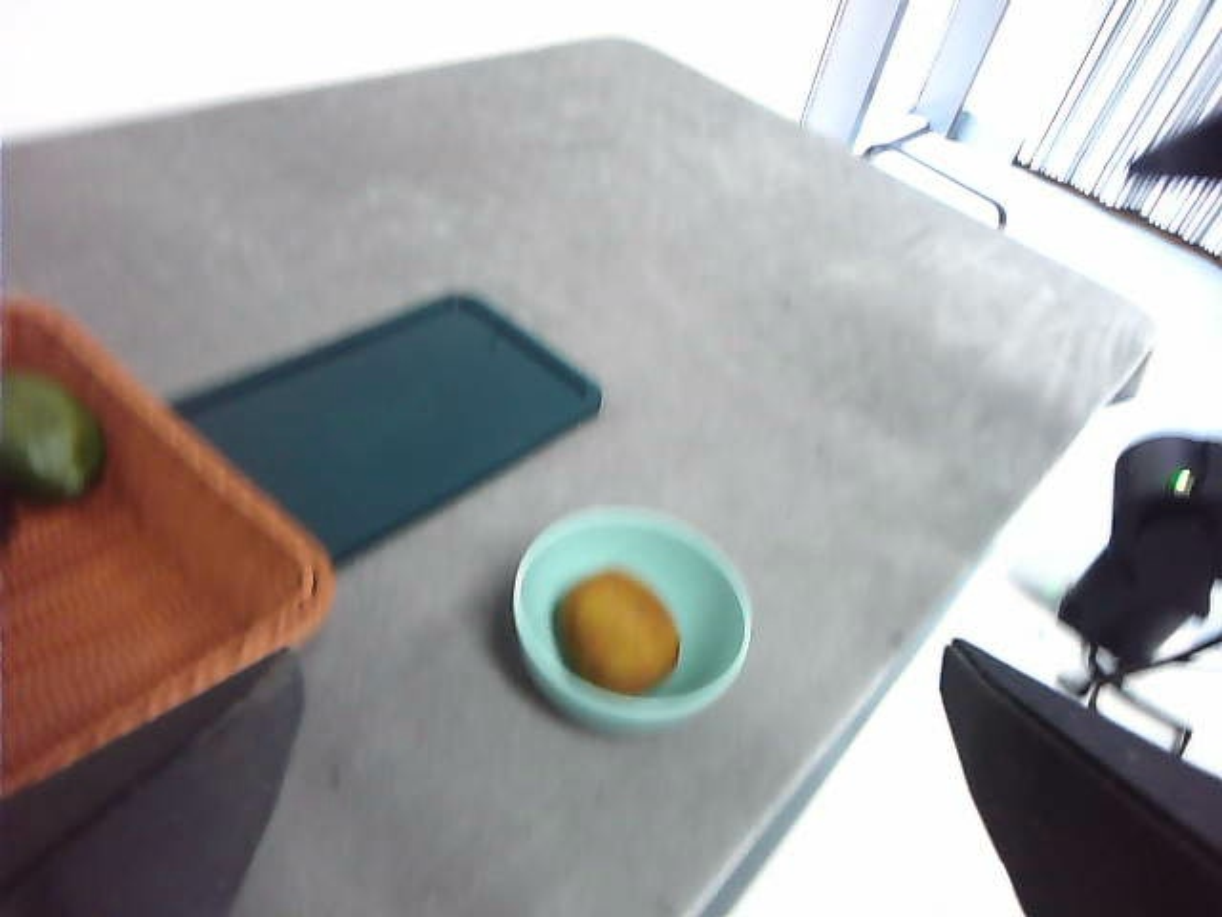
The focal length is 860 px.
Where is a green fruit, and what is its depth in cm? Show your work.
Pixel: (52, 449)
Endpoints: (52, 381), (52, 499)
Size in pixels = 499 − 381 = 118 px
Real size ≈ 6.3 cm
Distance from the camera = focal length × real size / size in pixels = 860 × 6.3 / 118 = 45.9 cm
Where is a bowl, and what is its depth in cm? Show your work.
Pixel: (663, 553)
Endpoints: (632, 509), (632, 730)
Size in pixels = 730 − 509 = 221 px
Real size ≈ 11.9 cm
Distance from the camera = focal length × real size / size in pixels = 860 × 11.9 / 221 = 46.3 cm
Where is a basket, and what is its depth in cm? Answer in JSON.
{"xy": [149, 587], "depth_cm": 43.4}
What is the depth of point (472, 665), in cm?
45.3
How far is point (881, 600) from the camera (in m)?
0.54
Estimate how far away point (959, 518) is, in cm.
61.5
